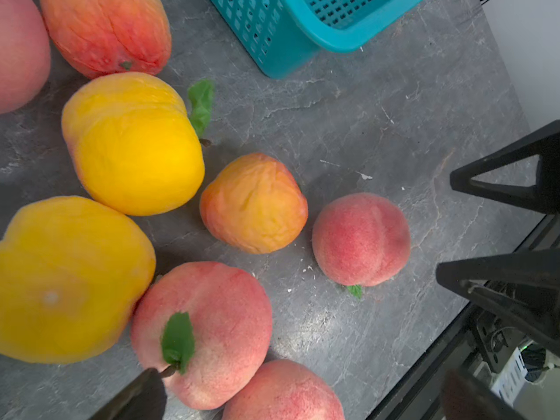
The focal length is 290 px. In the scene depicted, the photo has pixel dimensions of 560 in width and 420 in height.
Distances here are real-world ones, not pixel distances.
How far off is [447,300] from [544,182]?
178 mm

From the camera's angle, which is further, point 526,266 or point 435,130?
point 435,130

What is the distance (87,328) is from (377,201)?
19.9 centimetres

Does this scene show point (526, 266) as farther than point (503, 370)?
No

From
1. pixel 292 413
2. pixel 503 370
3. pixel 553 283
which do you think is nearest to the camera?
pixel 553 283

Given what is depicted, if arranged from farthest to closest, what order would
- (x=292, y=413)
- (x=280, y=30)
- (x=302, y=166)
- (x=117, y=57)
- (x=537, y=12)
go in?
(x=537, y=12)
(x=302, y=166)
(x=280, y=30)
(x=117, y=57)
(x=292, y=413)

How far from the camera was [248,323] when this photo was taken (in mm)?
160

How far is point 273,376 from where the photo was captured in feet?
0.609

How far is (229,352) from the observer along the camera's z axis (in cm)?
15.1

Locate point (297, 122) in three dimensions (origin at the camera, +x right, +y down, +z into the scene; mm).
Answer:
(18, -80, 289)

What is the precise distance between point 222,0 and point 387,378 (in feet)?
1.169

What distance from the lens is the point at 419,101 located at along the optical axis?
37.5 centimetres

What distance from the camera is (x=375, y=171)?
0.321 meters

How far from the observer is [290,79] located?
0.964 feet

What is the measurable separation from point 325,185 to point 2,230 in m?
0.236

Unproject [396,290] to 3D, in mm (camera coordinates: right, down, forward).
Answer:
(125, 81, 303)

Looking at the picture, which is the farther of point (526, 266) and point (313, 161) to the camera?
point (313, 161)

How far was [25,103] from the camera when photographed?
0.614 feet

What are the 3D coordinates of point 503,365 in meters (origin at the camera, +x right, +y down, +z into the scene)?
(0.278, 0.180, 0.341)

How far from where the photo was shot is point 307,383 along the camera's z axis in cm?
18.1

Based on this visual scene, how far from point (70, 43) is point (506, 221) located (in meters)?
0.526

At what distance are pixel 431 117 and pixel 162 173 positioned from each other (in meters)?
0.356

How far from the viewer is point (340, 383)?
258 millimetres
